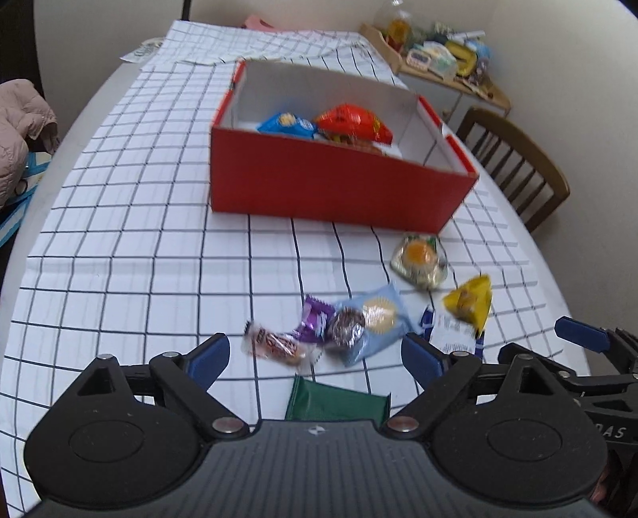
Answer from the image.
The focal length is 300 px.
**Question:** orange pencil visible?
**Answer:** No

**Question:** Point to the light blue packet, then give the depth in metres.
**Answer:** (375, 323), 0.26 meters

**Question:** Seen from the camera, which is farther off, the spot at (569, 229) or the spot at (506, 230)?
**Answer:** The spot at (569, 229)

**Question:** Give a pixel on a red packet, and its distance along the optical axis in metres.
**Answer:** (351, 122), 0.37 meters

